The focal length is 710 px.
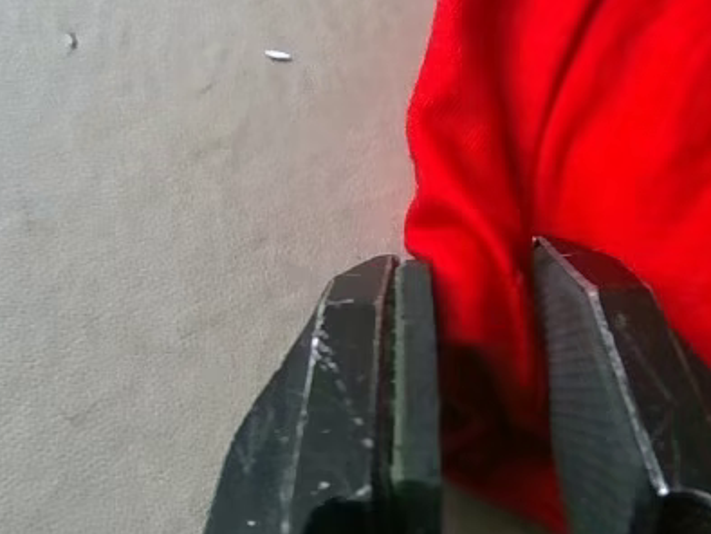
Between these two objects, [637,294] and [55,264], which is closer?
[637,294]

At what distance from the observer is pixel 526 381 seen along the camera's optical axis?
87mm

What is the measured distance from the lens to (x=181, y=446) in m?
0.097

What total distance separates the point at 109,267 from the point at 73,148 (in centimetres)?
2.1

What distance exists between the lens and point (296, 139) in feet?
0.389

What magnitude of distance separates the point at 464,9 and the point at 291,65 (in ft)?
0.104

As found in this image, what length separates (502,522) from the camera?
0.100 m

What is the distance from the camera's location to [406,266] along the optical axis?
85 mm

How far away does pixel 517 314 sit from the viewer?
8.8cm

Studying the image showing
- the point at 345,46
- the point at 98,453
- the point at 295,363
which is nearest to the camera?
the point at 295,363

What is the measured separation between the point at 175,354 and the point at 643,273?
6.6cm

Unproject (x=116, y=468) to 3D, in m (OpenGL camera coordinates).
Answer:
(-0.031, -0.026, -0.095)

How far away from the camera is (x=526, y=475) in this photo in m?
0.091

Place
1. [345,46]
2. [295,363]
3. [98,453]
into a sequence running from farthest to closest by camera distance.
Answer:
[345,46], [98,453], [295,363]

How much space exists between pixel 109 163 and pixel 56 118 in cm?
1.2

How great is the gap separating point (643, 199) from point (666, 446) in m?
0.049

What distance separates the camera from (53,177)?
0.110 metres

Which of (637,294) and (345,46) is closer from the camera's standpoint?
(637,294)

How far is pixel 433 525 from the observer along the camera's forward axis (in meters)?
0.062

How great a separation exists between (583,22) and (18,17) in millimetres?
95

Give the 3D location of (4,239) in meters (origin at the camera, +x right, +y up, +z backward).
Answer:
(-0.050, 0.004, -0.105)

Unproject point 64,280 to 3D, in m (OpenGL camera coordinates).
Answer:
(-0.041, -0.002, -0.104)

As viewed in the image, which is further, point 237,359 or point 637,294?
point 237,359
